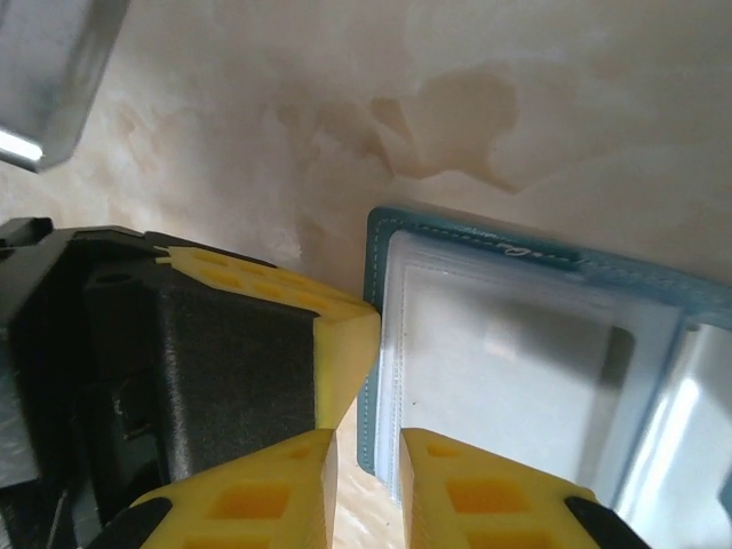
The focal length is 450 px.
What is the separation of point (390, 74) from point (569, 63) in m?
0.044

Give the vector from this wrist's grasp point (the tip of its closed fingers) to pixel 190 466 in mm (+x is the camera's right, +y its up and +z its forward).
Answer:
(-39, -6, 5)

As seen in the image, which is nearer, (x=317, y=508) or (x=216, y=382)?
(x=317, y=508)

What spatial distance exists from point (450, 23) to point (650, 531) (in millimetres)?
135

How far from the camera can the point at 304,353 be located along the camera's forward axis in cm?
10.4

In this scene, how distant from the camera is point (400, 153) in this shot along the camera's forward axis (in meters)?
0.123

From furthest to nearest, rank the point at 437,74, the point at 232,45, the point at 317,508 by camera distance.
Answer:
the point at 232,45 → the point at 437,74 → the point at 317,508

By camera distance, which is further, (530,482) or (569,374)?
(569,374)

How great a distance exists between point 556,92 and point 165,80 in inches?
5.61

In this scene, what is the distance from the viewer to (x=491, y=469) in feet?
0.234

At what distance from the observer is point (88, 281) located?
0.302 ft

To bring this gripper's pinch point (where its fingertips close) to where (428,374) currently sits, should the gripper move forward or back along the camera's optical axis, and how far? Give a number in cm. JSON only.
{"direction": "forward", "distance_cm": 4.1}

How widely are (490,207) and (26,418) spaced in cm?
10.2

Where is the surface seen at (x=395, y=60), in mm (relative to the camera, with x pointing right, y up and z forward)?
(7, 56, 115)

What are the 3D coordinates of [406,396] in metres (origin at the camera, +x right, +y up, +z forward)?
(0.013, -0.037, 0.142)

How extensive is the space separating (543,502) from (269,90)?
133 millimetres

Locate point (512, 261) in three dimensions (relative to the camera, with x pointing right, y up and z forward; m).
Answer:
(0.036, 0.004, 0.111)

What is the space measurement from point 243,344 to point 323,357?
0.020 meters

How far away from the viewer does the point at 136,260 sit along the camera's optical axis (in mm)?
109

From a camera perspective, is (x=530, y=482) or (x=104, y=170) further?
(x=104, y=170)

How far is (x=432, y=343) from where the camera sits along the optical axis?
0.427 feet

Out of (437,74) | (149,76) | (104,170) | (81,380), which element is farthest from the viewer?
(104,170)

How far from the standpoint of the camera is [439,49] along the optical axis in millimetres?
108

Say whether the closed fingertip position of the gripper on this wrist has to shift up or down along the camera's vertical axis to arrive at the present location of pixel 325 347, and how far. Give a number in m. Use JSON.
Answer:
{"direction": "up", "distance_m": 0.019}

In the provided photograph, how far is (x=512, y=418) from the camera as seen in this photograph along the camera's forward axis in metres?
0.122

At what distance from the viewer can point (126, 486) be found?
0.321 ft

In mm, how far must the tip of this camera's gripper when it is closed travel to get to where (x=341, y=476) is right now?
108
